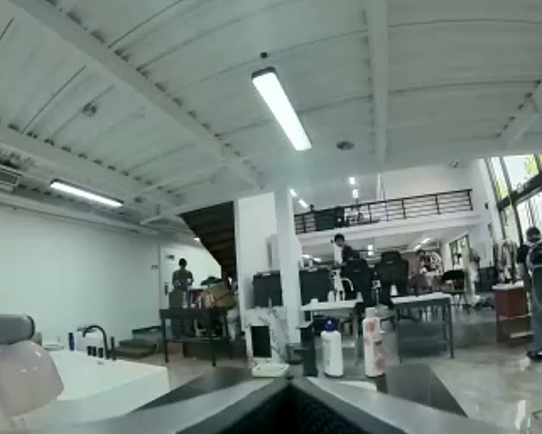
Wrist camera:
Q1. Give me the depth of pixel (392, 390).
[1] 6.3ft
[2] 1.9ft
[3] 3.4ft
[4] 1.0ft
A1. 2

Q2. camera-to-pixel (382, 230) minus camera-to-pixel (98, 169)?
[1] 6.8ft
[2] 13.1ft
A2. 1

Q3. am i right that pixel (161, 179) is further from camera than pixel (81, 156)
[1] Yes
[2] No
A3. 1

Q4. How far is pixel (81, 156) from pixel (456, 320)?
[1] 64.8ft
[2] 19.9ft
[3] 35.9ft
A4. 2

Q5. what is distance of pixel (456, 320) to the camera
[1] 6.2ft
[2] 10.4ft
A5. 2

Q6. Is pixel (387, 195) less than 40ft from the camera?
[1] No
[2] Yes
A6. 2

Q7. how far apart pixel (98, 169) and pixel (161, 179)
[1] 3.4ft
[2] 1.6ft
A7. 1

